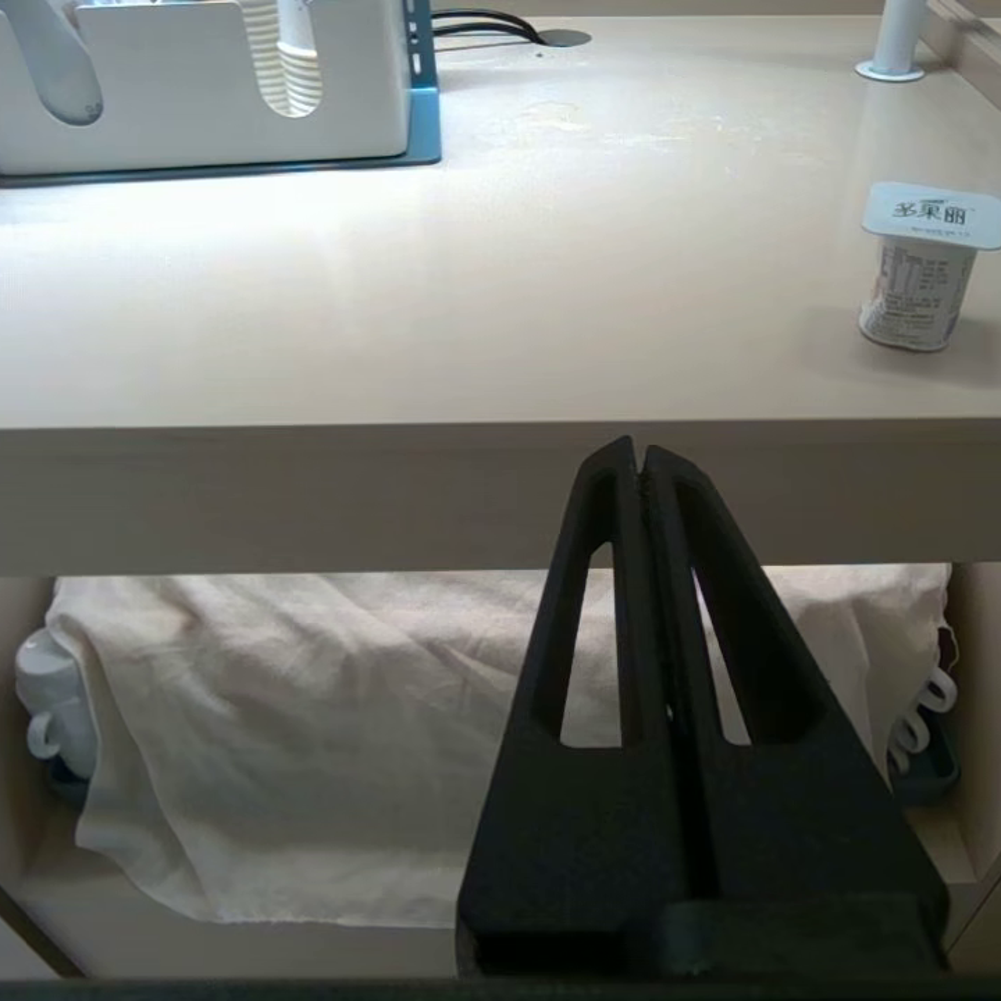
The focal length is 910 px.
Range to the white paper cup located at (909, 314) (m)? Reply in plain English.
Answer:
The white paper cup located at (909, 314) has a depth from the camera of 0.431 m.
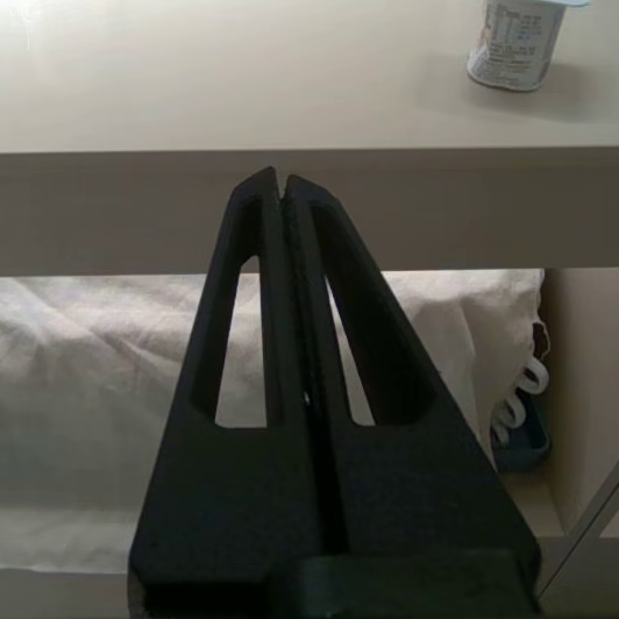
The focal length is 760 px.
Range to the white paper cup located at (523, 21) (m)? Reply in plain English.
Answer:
The white paper cup located at (523, 21) has a depth from the camera of 0.414 m.
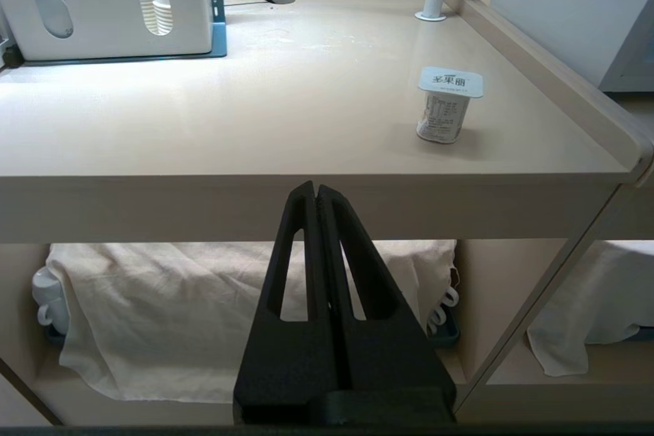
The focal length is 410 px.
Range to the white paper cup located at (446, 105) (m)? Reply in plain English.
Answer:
The white paper cup located at (446, 105) has a depth from the camera of 0.413 m.
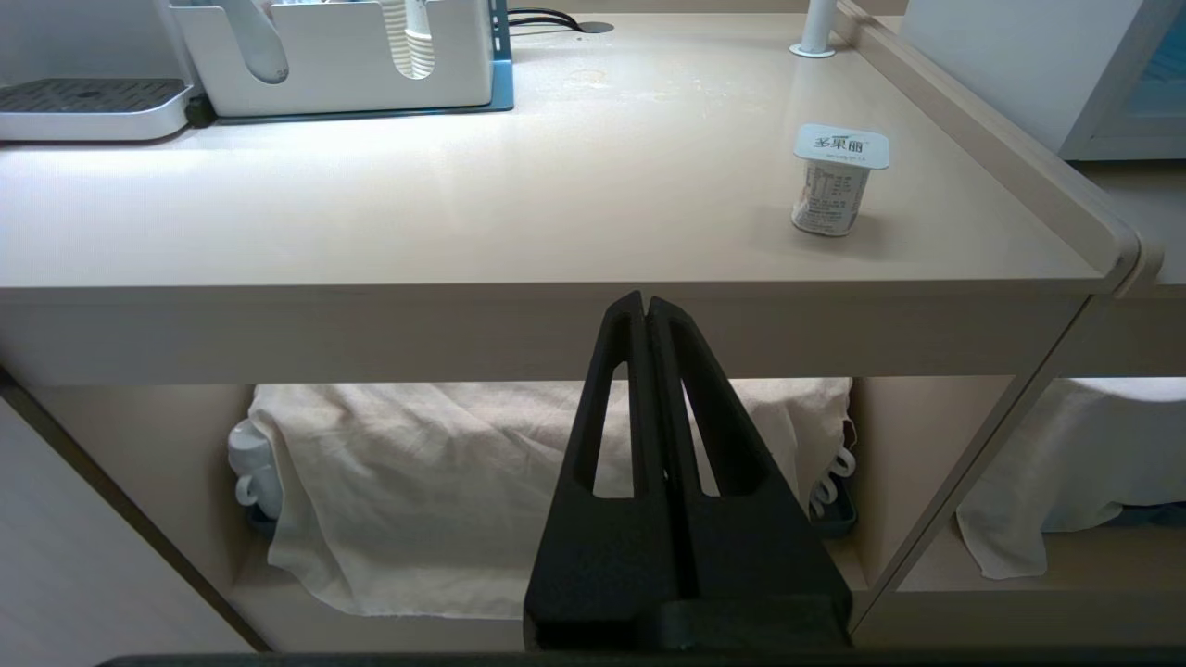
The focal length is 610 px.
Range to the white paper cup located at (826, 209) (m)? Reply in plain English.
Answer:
The white paper cup located at (826, 209) has a depth from the camera of 0.430 m.
